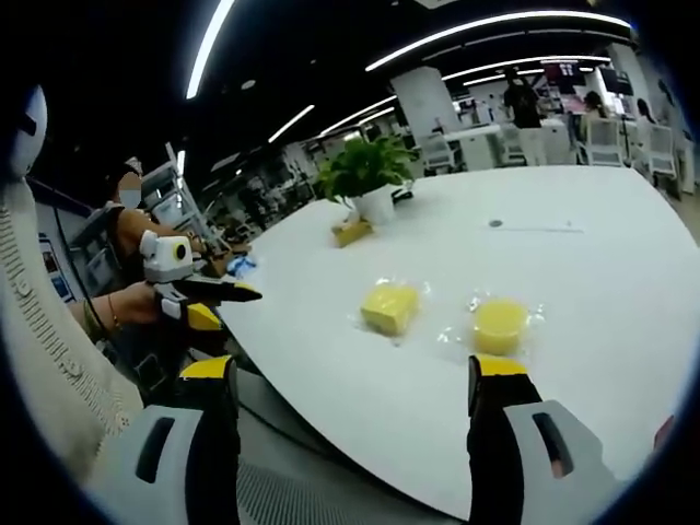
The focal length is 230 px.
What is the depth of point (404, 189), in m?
1.063
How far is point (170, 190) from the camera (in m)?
2.119
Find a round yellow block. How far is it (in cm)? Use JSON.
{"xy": [499, 317], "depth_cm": 25.9}
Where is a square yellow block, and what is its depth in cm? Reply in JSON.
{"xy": [389, 306], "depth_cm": 38.2}
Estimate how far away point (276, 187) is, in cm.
511.4
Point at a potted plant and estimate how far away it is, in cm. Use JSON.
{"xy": [361, 175], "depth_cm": 69.3}
